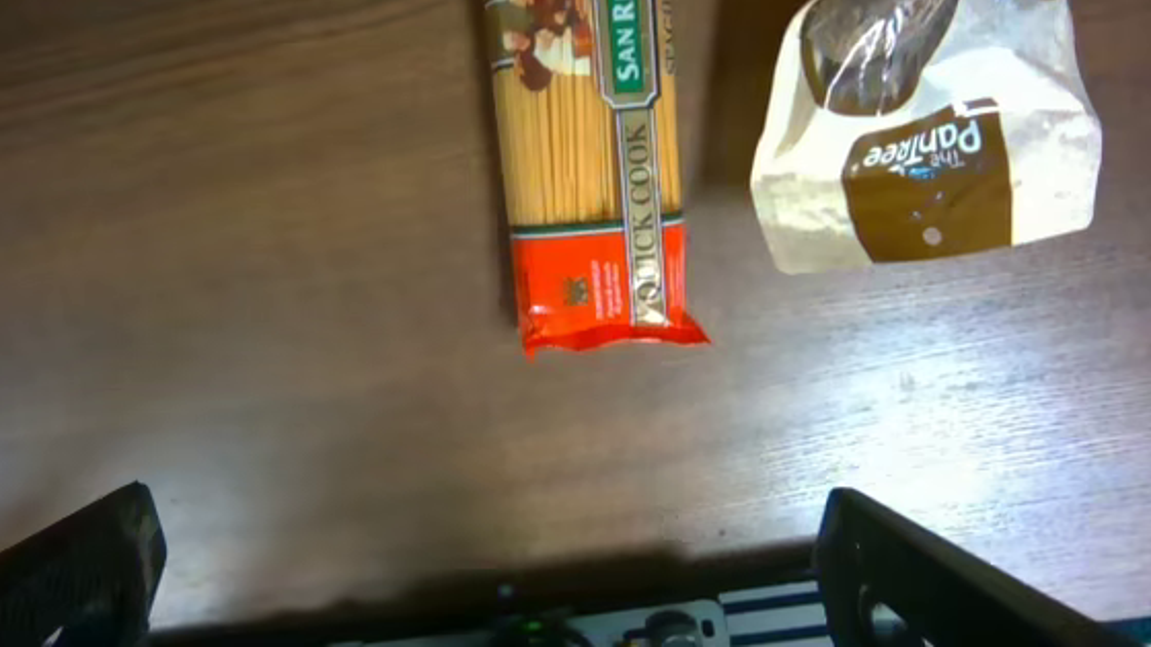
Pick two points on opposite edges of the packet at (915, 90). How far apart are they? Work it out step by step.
Actual size ≈ 13.3 cm
Opposite edges: (773, 90), (1084, 90)
Size in the image = 1084 - 773 = 311 px
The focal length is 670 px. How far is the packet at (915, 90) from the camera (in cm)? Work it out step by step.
Distance from the camera = focal length × actual size / size in the image = 670 × 13.3 / 311 = 28.7 cm
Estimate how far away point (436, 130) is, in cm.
33.7
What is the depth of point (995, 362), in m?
0.327
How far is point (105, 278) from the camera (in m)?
0.374
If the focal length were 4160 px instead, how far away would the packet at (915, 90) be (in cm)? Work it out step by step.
Distance from the camera = focal length × actual size / size in the image = 4160 × 13.3 / 311 = 177.9 cm
